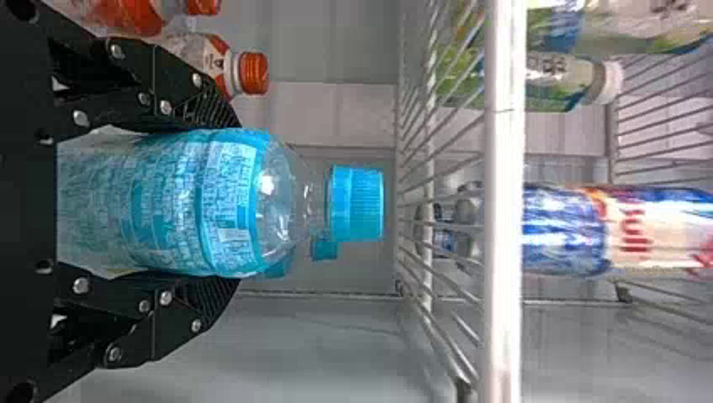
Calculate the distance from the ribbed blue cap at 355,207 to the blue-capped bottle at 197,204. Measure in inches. 2.4 inches
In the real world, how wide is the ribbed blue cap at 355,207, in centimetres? 2.2 centimetres
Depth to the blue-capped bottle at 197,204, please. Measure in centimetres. 13.2 centimetres
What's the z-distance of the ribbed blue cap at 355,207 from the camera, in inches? 6.0 inches
